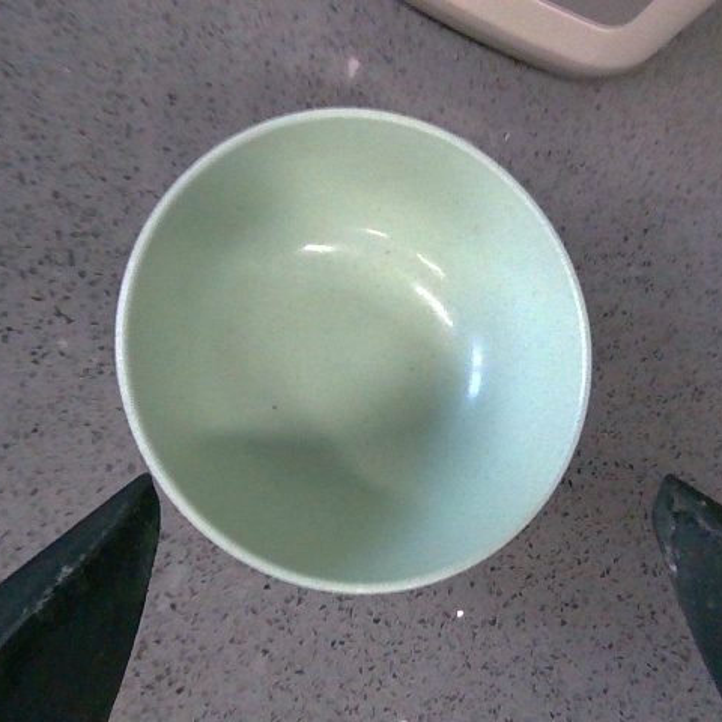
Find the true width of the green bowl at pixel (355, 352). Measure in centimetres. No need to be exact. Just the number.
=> 12
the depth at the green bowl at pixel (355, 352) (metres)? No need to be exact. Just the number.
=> 0.20
